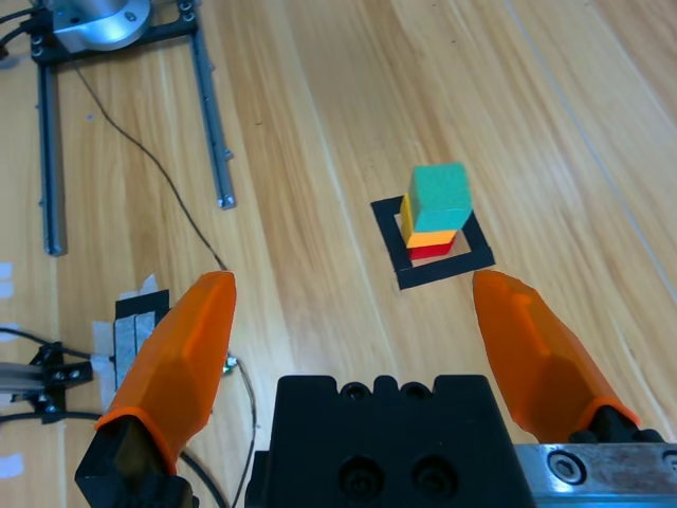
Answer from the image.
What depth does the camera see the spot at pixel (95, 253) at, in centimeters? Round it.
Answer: 44 centimeters
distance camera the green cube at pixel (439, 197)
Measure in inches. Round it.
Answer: 12 inches
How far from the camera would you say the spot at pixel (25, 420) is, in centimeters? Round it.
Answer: 39 centimeters
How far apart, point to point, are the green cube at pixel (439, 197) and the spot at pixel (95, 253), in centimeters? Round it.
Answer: 36 centimeters
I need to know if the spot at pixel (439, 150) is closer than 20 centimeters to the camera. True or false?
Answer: False
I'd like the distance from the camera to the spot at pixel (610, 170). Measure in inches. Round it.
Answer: 18 inches
